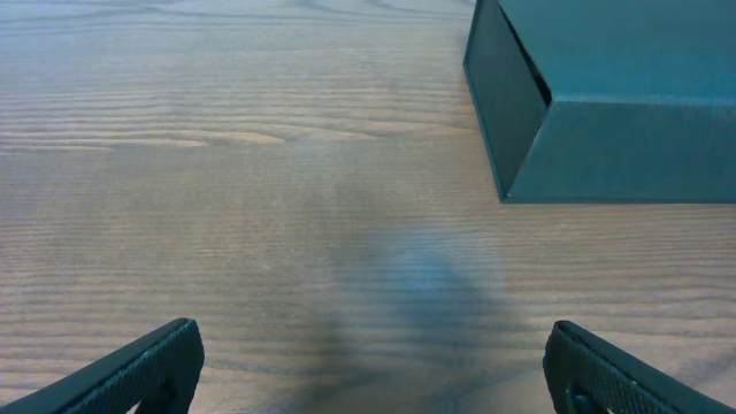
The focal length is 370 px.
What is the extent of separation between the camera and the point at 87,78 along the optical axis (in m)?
0.359

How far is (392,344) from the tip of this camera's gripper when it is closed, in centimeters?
11.9

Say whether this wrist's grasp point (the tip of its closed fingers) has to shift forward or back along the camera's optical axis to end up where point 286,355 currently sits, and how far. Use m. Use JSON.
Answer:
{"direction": "forward", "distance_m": 0.107}

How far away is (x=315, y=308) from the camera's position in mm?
218

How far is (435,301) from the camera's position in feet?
0.725

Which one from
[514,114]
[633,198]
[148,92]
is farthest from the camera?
[148,92]

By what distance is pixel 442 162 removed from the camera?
0.290m

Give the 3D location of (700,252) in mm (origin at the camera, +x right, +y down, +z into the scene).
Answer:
(216, 29, 242)

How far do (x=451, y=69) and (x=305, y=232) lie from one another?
0.230 metres

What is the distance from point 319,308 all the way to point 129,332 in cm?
10.8

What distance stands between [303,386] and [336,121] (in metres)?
0.210

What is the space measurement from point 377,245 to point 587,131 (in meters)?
0.140

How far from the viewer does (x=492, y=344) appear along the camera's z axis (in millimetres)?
206

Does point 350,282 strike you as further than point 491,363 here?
Yes

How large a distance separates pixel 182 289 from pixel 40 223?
0.123 meters

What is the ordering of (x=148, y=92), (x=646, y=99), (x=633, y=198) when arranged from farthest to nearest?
(x=148, y=92)
(x=633, y=198)
(x=646, y=99)

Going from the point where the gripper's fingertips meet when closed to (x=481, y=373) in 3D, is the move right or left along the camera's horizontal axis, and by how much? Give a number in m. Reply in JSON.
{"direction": "right", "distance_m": 0.059}

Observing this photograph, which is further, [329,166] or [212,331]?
[329,166]

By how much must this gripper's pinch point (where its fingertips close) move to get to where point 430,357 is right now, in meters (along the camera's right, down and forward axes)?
(0.033, 0.047, 0.106)

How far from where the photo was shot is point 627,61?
0.706 ft

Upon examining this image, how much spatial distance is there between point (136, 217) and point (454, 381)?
0.763 feet

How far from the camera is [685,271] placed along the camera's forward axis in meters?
0.234

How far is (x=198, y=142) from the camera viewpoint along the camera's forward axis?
30.5 cm

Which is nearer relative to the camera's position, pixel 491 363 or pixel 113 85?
pixel 491 363

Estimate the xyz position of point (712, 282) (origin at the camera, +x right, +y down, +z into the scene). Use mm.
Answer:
(212, 46, 229)

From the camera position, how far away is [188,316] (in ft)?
0.706

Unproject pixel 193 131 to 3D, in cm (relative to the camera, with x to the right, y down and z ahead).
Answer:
(-14.9, -6.4, 31.3)
